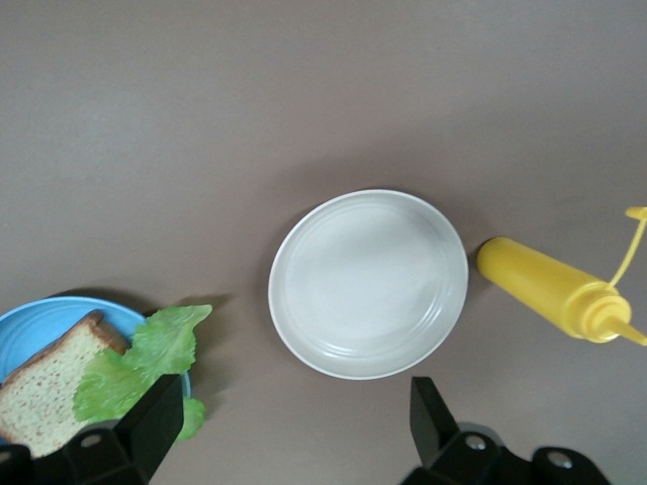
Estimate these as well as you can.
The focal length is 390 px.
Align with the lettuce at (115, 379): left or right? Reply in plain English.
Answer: With respect to the fingers, the lettuce at (115, 379) is located on the left.
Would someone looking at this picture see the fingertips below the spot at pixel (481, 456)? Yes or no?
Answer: No.
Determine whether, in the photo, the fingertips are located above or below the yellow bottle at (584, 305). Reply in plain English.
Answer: The fingertips appear below the yellow bottle at (584, 305) in the photo.
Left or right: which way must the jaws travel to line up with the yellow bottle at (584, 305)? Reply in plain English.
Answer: To reach the yellow bottle at (584, 305), the hand has to go right.
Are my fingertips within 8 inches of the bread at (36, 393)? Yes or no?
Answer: No
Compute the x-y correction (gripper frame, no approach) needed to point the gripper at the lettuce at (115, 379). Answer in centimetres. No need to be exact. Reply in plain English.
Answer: The sideways and vertical offset from the gripper's axis to the lettuce at (115, 379) is 18 centimetres left and 9 centimetres down.
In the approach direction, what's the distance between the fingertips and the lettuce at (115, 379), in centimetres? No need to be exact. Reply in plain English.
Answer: Ignoring sideways offset, the lettuce at (115, 379) is ahead of the fingertips along the approach axis by 19 centimetres.
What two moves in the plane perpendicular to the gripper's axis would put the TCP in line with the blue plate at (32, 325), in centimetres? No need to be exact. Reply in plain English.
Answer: To line the gripper up with the blue plate at (32, 325) in its own frame, it should move 26 centimetres left and 4 centimetres down.
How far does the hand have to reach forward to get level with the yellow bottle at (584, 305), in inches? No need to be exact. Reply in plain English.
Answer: Ignoring sideways offset, the yellow bottle at (584, 305) is ahead of the fingertips along the approach axis by 4 inches.
